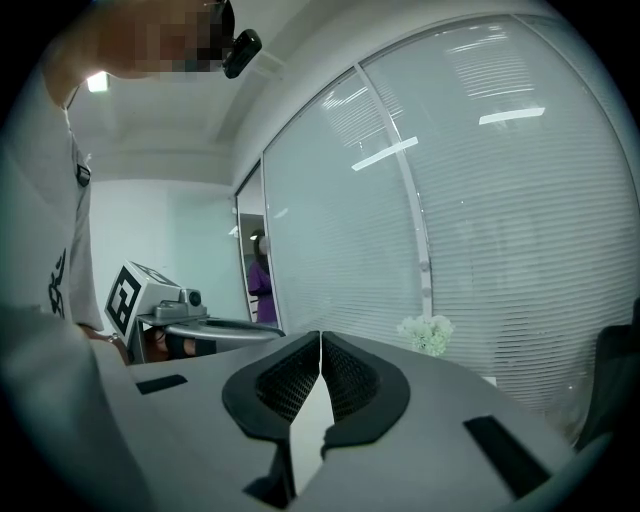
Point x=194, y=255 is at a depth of 143.4 cm.
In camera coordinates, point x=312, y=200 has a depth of 85.1 cm.
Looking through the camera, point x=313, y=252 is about 86.5 cm away.
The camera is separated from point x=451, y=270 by 42.3 cm.
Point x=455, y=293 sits 41.1 cm from the camera.
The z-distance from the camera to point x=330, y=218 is 77.3 cm.
